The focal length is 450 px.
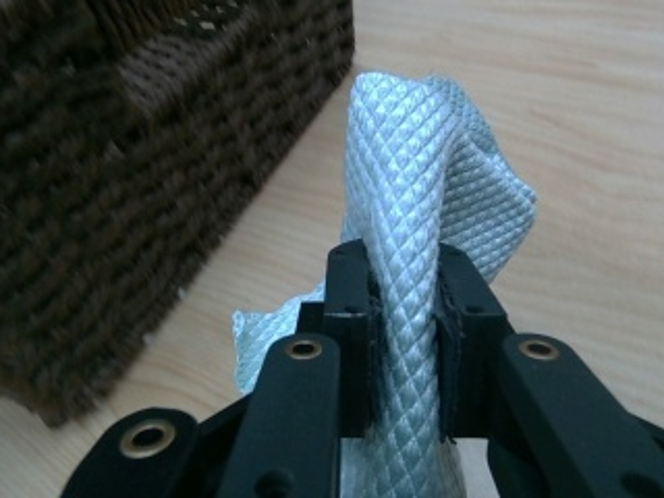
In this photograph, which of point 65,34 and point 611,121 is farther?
point 611,121

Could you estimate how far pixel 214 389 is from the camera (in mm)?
178

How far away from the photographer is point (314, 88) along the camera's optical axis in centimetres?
26.0

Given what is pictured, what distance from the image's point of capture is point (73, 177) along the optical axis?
0.484 ft

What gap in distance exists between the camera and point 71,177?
0.483 feet

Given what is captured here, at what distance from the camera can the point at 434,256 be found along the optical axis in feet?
0.290

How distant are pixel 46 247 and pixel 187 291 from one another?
68 millimetres

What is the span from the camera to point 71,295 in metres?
0.159

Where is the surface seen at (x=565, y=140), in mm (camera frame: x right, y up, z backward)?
(123, 57, -231)

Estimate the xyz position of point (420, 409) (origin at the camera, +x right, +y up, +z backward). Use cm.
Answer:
(1.6, -2.9, -8.0)

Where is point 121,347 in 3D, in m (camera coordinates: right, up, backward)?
(-0.085, -0.040, -0.186)

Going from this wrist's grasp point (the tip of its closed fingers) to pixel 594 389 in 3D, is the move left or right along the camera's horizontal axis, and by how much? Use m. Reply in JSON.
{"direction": "right", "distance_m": 0.021}

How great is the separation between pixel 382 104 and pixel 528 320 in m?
0.121

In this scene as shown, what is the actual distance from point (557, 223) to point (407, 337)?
150 millimetres

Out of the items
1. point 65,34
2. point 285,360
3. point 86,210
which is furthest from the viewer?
point 86,210

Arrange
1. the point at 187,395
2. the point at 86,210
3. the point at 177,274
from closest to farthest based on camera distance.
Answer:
1. the point at 86,210
2. the point at 187,395
3. the point at 177,274

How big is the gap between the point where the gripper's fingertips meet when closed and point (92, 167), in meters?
0.107

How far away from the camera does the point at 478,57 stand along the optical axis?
0.285m

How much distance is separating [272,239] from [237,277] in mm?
25

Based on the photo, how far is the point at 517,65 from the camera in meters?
0.275

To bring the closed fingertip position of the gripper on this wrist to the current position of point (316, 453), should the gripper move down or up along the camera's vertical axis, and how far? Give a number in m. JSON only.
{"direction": "down", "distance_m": 0.017}

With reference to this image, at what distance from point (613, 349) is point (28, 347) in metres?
0.206

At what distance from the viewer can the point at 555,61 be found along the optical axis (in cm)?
27.2

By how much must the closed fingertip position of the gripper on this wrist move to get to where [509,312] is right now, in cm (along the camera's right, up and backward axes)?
(5.7, -1.9, -6.6)

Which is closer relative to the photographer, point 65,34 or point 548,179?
point 65,34

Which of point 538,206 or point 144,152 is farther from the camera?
point 538,206

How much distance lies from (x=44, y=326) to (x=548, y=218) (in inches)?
8.08
